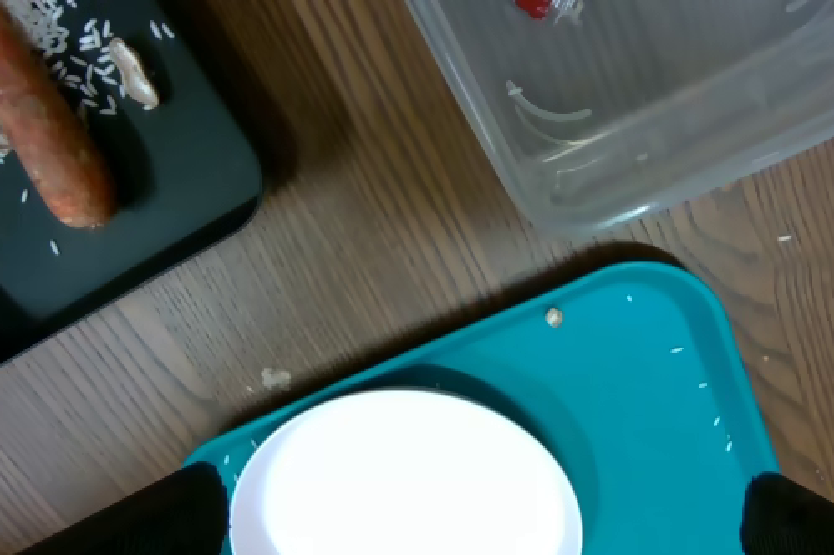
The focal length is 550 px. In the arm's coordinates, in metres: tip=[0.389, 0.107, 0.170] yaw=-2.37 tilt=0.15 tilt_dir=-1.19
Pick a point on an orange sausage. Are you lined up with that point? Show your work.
Orange sausage: at (55, 149)
Going straight down, the gripper lands at: (466, 257)
Error right in the picture ~ -0.165 m
Error up in the picture ~ 0.051 m
Picture right, in the arm's axes = (cos(yaw), sin(yaw)) = (cos(-2.37), sin(-2.37)) = (-0.717, -0.697)
Picture up, in the arm's axes = (-sin(yaw), cos(yaw)) = (0.697, -0.717)
Move = error right * picture right + error up * picture up = -0.165 * (-0.717, -0.697) + 0.051 * (0.697, -0.717) = (0.154, 0.078) m
Target = tip + move = (0.389, 0.107) + (0.154, 0.078) = (0.543, 0.185) m
Distance to move = sqrt(0.154**2 + 0.078**2) = 0.173 m
Lined up (within 0.02 m)? 0.173 >= 0.02, so no
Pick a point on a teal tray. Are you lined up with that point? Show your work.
Teal tray: at (620, 383)
Going straight down, the gripper lands at: (466, 257)
Error right in the picture ~ 0.080 m
Error up in the picture ~ -0.067 m
Picture right, in the arm's axes = (cos(yaw), sin(yaw)) = (cos(-2.37), sin(-2.37)) = (-0.717, -0.697)
Picture up, in the arm's axes = (-sin(yaw), cos(yaw)) = (0.697, -0.717)
Move = error right * picture right + error up * picture up = 0.080 * (-0.717, -0.697) + (-0.067) * (0.697, -0.717) = (-0.104, -0.008) m
Target = tip + move = (0.389, 0.107) + (-0.104, -0.008) = (0.285, 0.099) m
Distance to move = sqrt((-0.104)**2 + (-0.008)**2) = 0.104 m
Lined up (within 0.02 m)? 0.104 >= 0.02, so no
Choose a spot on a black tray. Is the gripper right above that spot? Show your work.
Black tray: at (177, 152)
Going straight down, the gripper lands at: (466, 257)
Error right in the picture ~ -0.128 m
Error up in the picture ~ 0.049 m
Picture right, in the arm's axes = (cos(yaw), sin(yaw)) = (cos(-2.37), sin(-2.37)) = (-0.717, -0.697)
Picture up, in the arm's axes = (-sin(yaw), cos(yaw)) = (0.697, -0.717)
Move = error right * picture right + error up * picture up = -0.128 * (-0.717, -0.697) + 0.049 * (0.697, -0.717) = (0.126, 0.054) m
Target = tip + move = (0.389, 0.107) + (0.126, 0.054) = (0.515, 0.161) m
Distance to move = sqrt(0.126**2 + 0.054**2) = 0.137 m
Lined up (within 0.02 m)? 0.137 >= 0.02, so no
